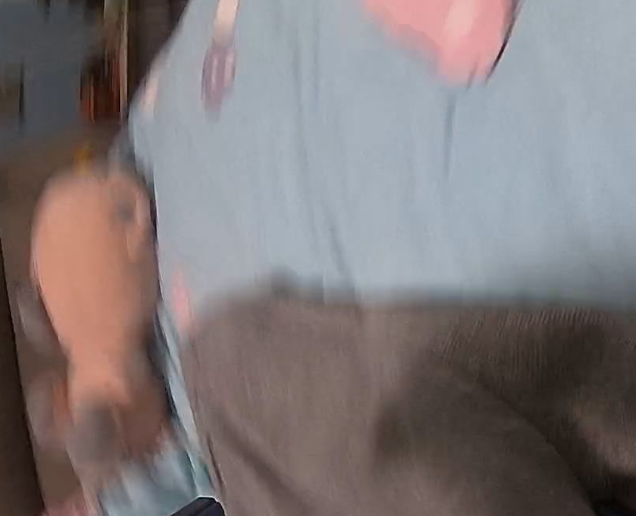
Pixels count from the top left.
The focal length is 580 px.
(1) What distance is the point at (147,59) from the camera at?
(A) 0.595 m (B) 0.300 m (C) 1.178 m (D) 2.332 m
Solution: C
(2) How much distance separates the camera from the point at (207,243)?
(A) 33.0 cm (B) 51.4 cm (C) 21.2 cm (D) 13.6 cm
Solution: B
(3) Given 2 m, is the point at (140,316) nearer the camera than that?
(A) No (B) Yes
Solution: B
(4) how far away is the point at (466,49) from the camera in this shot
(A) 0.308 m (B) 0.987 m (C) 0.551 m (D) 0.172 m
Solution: D
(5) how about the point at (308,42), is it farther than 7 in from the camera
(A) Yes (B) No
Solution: A
